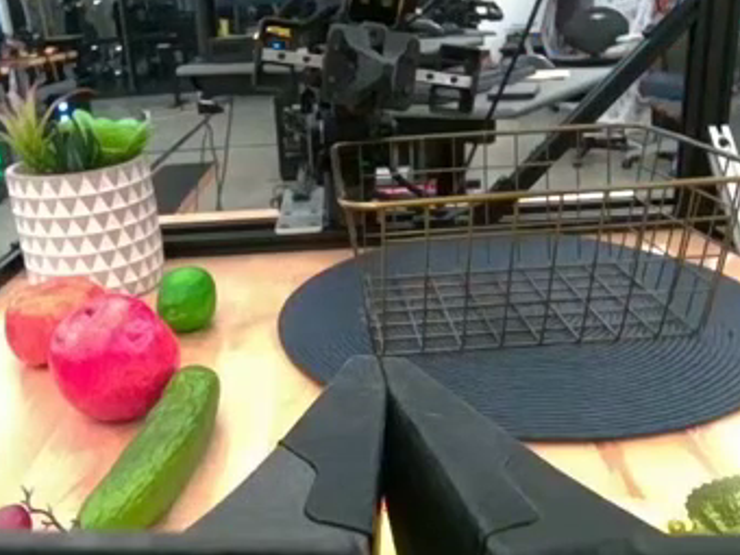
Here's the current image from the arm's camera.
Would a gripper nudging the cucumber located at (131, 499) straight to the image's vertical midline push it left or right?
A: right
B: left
A
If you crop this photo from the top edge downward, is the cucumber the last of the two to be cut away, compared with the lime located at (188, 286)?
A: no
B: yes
B
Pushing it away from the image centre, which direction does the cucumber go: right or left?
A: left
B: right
A
